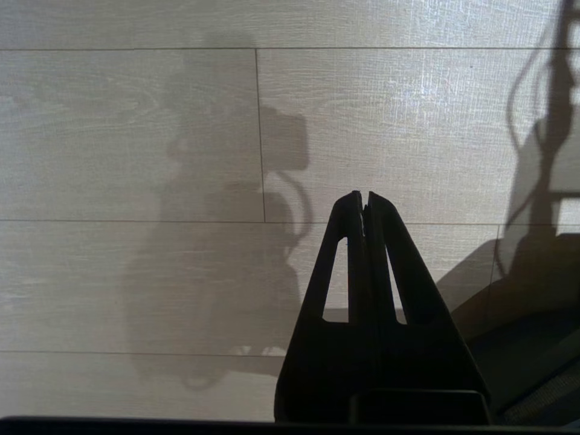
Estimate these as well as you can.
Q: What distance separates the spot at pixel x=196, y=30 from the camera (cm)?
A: About 42.6 cm.
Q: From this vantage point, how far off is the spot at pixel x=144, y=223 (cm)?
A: Looks like 50.8 cm.
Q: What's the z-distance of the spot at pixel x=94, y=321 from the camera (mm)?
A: The camera is 566 mm from the spot at pixel x=94, y=321.
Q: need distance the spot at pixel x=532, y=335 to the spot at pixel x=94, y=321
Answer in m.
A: Around 0.569 m.
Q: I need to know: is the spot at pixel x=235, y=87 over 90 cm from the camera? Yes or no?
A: no
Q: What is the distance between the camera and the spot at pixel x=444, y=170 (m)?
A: 0.439 m.
